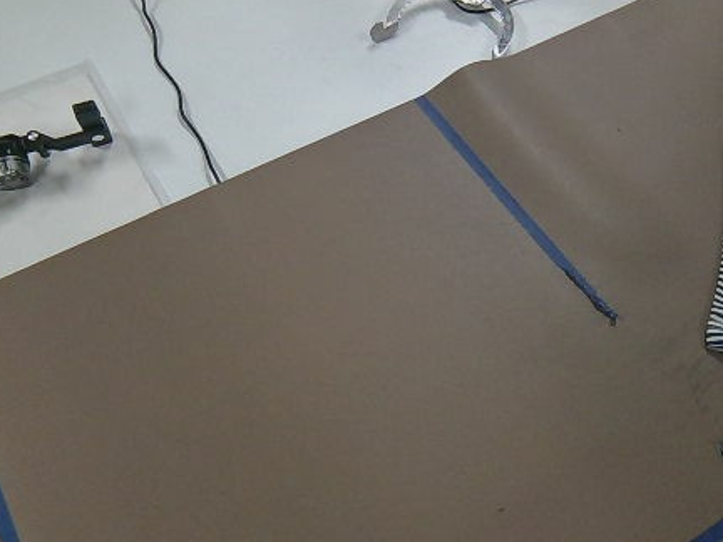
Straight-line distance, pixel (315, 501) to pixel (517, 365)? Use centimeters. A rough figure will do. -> 16
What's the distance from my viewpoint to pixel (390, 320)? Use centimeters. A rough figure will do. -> 54
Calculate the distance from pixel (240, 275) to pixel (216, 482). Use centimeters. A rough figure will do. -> 15
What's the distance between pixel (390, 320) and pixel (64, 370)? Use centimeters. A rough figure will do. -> 22
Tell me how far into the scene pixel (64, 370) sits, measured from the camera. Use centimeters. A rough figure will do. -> 53
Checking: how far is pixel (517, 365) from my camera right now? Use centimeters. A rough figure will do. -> 52
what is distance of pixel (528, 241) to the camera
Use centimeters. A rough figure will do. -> 57
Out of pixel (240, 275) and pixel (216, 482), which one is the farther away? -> pixel (240, 275)
